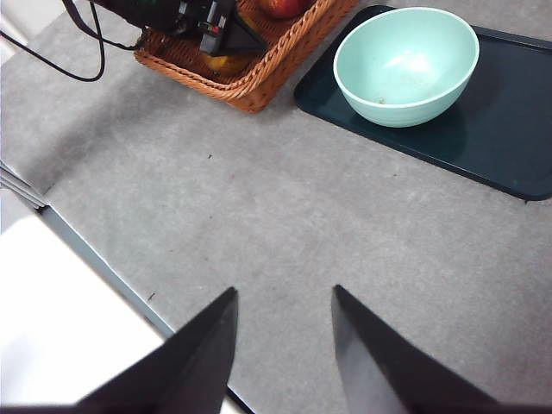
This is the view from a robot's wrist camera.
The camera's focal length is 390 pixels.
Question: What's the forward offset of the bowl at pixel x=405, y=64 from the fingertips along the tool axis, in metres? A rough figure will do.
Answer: 0.31 m

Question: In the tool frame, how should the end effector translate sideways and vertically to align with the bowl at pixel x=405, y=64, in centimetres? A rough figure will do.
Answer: 12 cm right / 6 cm up

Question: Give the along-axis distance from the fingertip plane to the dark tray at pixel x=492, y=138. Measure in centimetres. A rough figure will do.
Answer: 23 cm

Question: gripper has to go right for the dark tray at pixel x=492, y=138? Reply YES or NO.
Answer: YES

